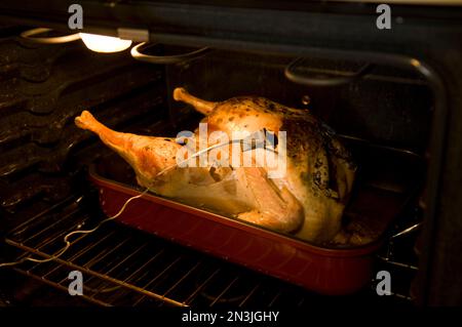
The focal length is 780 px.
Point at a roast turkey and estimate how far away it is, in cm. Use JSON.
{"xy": [249, 185], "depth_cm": 103.4}
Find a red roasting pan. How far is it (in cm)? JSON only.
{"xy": [271, 245], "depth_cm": 99.3}
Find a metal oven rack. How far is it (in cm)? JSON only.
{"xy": [145, 266], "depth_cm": 111.6}
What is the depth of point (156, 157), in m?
1.084
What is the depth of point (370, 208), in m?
1.115
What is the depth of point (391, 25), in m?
0.748
